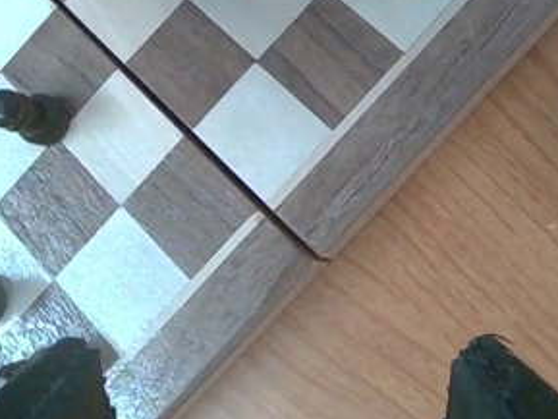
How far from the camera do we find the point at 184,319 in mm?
217

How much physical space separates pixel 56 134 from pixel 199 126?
44 millimetres

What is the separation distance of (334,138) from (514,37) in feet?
0.183

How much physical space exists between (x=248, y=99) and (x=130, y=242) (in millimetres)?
54

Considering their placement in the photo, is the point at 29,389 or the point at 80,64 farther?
the point at 80,64

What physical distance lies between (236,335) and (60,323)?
5.3 cm

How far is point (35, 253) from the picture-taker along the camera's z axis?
229mm

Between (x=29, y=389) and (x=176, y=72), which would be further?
(x=176, y=72)

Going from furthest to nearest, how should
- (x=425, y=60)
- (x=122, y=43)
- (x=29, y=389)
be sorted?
1. (x=122, y=43)
2. (x=425, y=60)
3. (x=29, y=389)

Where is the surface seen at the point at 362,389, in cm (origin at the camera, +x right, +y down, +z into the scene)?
(2.4, 5.2, 23.0)

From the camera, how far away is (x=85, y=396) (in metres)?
0.084

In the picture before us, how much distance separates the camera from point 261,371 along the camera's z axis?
0.777ft

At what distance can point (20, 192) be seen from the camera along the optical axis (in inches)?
9.12

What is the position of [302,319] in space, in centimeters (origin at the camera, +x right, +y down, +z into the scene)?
(0.7, 3.3, 23.5)

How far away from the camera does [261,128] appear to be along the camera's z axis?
0.215 m

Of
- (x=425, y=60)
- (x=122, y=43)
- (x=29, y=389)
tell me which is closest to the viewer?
(x=29, y=389)

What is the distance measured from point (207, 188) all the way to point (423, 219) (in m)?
0.065

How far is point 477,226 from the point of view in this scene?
8.86 inches

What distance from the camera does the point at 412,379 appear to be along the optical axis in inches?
8.93

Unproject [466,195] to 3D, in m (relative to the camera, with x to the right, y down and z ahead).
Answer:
(0.055, -0.004, 0.226)

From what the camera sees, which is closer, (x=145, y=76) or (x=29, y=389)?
(x=29, y=389)

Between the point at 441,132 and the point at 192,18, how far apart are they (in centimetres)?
8.1

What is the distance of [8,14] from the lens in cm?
23.7
